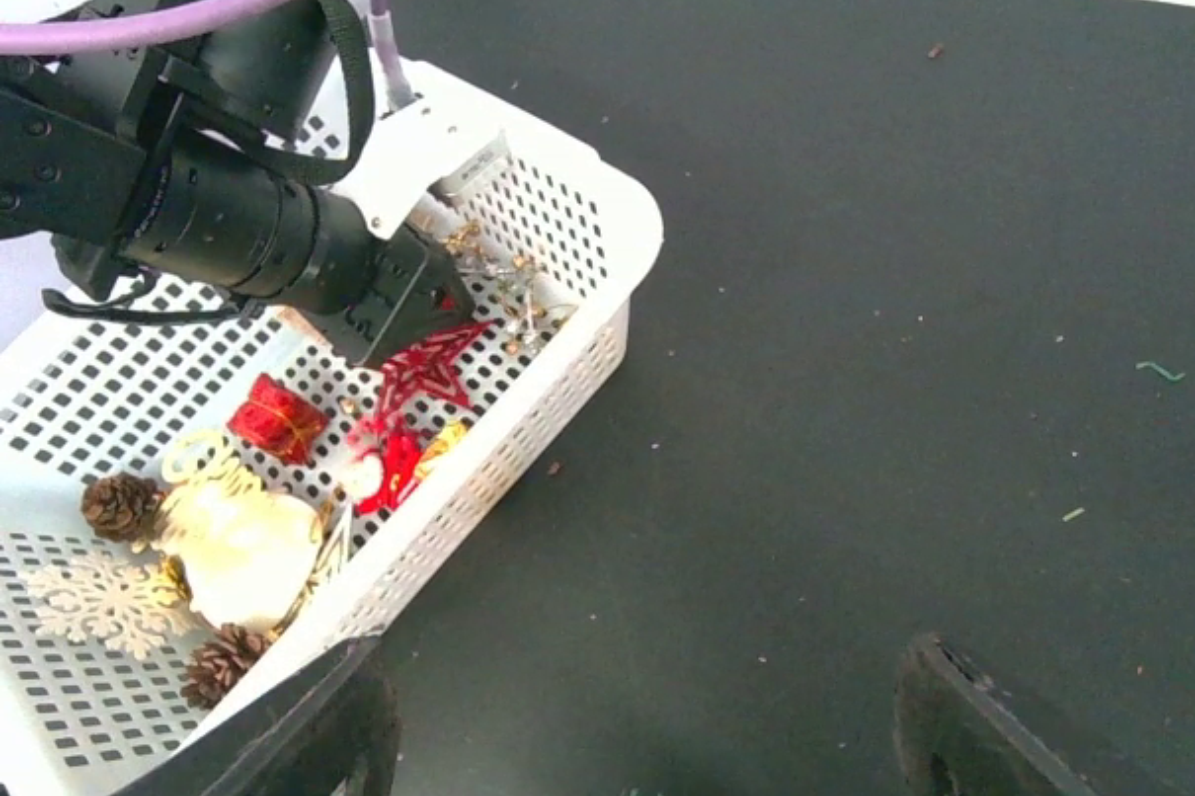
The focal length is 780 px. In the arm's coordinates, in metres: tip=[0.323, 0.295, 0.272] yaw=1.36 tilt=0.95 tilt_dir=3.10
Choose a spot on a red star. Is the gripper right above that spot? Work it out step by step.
Red star: pixel (423, 370)
Spot straight below the gripper: (788, 770)
Gap right in the image ≈ -0.183 m
Gap up in the image ≈ 0.205 m
Image right, in the arm's axes = (cos(yaw), sin(yaw)) = (cos(1.36), sin(1.36)) = (0.209, 0.978)
Image up, in the arm's axes = (-sin(yaw), cos(yaw)) = (-0.978, 0.209)
Move = gap right × image right + gap up × image up = -0.183 × (0.209, 0.978) + 0.205 × (-0.978, 0.209) = (-0.239, -0.136) m
Goal = tip + move = (0.323, 0.295) + (-0.239, -0.136) = (0.084, 0.159) m
Length of the move = √((-0.239)² + (-0.136)²) = 0.275 m
Lined up (within 0.02 m)? 0.275 ≥ 0.02, so no
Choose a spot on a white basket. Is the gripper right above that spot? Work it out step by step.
White basket: pixel (99, 396)
Spot straight below the gripper: (788, 770)
Gap right in the image ≈ -0.355 m
Gap up in the image ≈ 0.186 m
Image right, in the arm's axes = (cos(yaw), sin(yaw)) = (cos(1.36), sin(1.36)) = (0.209, 0.978)
Image up, in the arm's axes = (-sin(yaw), cos(yaw)) = (-0.978, 0.209)
Move = gap right × image right + gap up × image up = -0.355 × (0.209, 0.978) + 0.186 × (-0.978, 0.209) = (-0.256, -0.308) m
Goal = tip + move = (0.323, 0.295) + (-0.256, -0.308) = (0.067, -0.013) m
Length of the move = √((-0.256)² + (-0.308)²) = 0.400 m
Lined up (within 0.02 m)? 0.400 ≥ 0.02, so no
